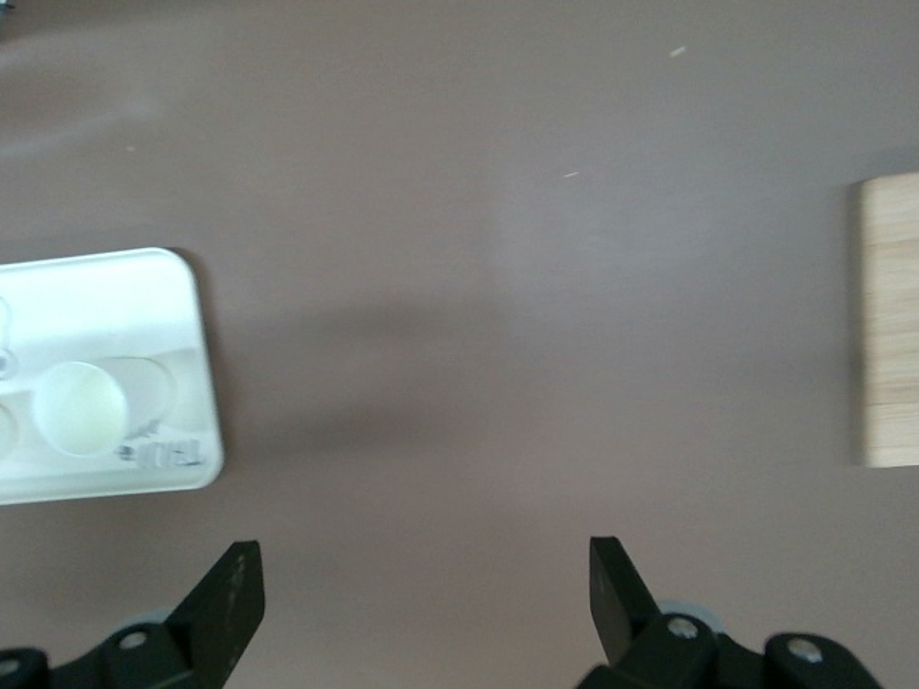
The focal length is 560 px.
The along-axis distance from the fingertips to the cup at (104,402) works out to 0.296 m.
Laterally, the cup at (104,402) lies away from the gripper tips by 0.284 m to the left.
